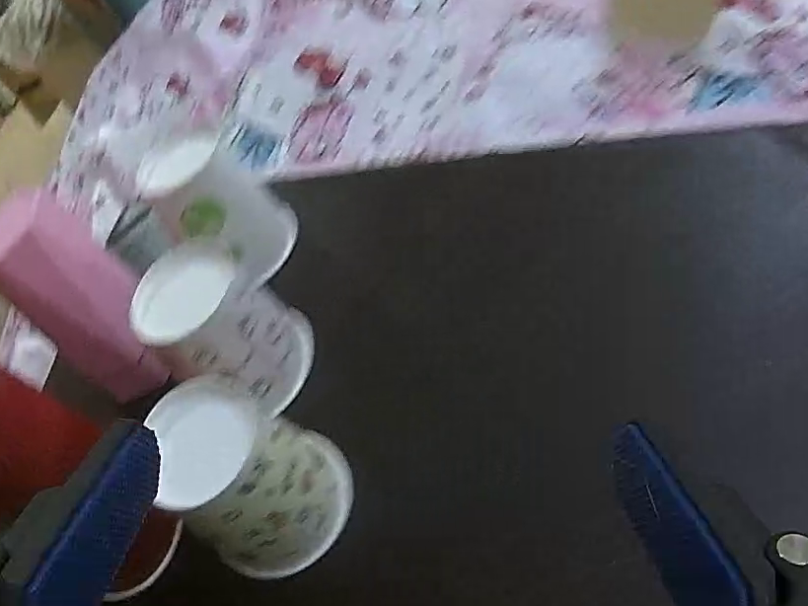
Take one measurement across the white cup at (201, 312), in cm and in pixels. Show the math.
Actual span ≈ 9.3 cm
Endpoints: (149, 268), (296, 394)
Apparent span = √((296 − 149)² + (394 − 268)²) = 194 px
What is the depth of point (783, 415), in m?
0.20
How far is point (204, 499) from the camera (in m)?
0.19
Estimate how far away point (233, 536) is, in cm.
21.4
